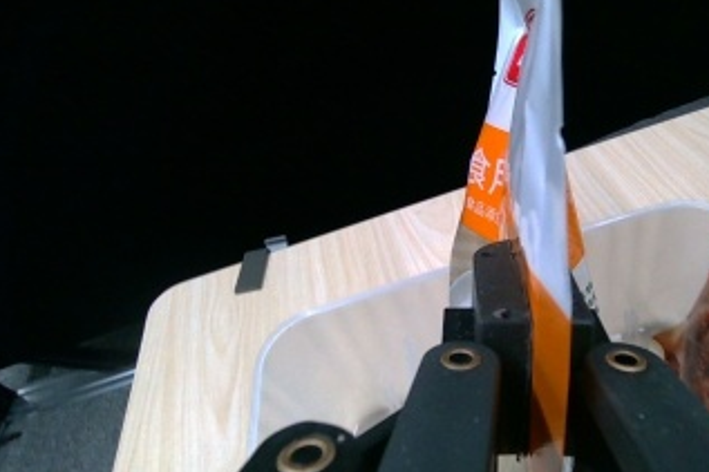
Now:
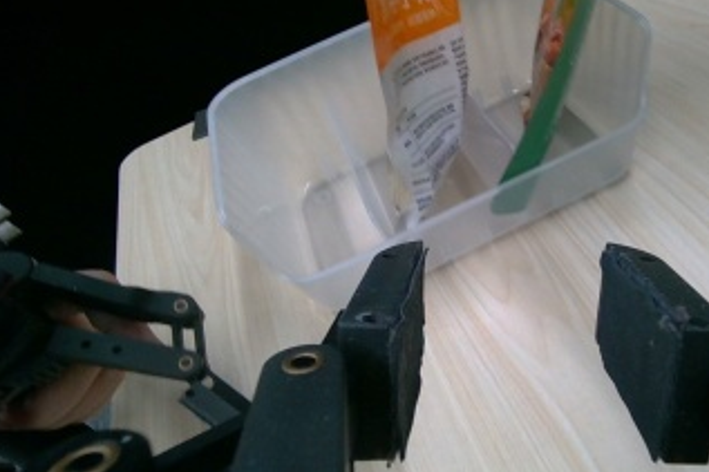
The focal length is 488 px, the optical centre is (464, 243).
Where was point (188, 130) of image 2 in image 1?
[233, 275]
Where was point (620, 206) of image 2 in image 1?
out of view
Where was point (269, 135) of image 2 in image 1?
[325, 371]
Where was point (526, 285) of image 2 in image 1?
out of view
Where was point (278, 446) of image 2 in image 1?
on the gripper
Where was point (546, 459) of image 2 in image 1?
out of view
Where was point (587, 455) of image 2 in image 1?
out of view
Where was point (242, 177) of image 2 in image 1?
out of view
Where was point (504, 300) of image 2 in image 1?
out of view
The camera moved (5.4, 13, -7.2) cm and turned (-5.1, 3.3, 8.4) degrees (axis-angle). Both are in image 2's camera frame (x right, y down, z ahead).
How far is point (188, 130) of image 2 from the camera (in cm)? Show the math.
Match in image 1: (233, 275)
Lens distortion: small
With the camera's turn undone = (233, 275) rotated by (5.1, -3.3, -8.4) degrees = (203, 268)
Parallax in y = 268 - 130 = 138 px
Pixels from centre = 268 - 243 = 25 px
Depth = (focal length × move down - pixels from centre × move ahead) / parallax = (488 × 13 - 25 × (-7.2)) / 138 = (6344 - (-180)) / 138 = 6524 / 138 = 47.3 cm
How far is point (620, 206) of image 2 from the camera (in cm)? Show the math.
Match in image 1: out of view, so can't triangulate
Estimated depth ≈ 29.8 cm
